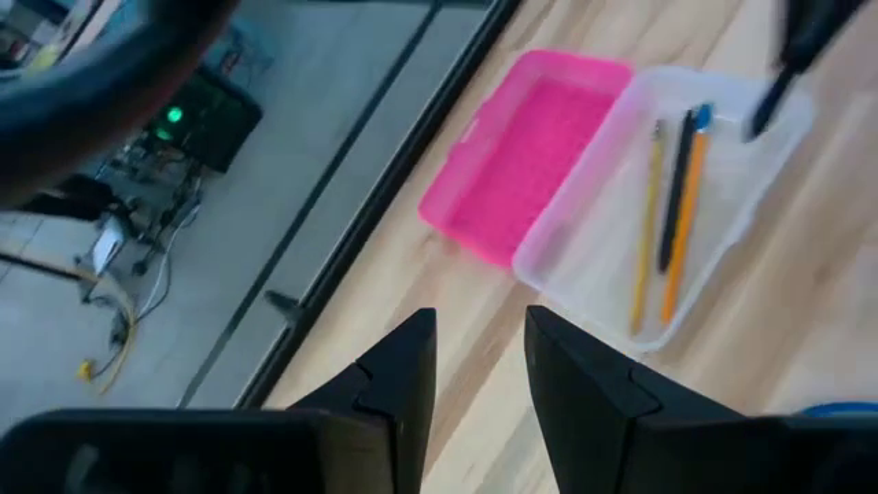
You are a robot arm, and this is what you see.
Please report the left/right offset of the dark pen near (672, 206) from the gripper. Use cm. No need to be exact.
Answer: 17 cm to the right
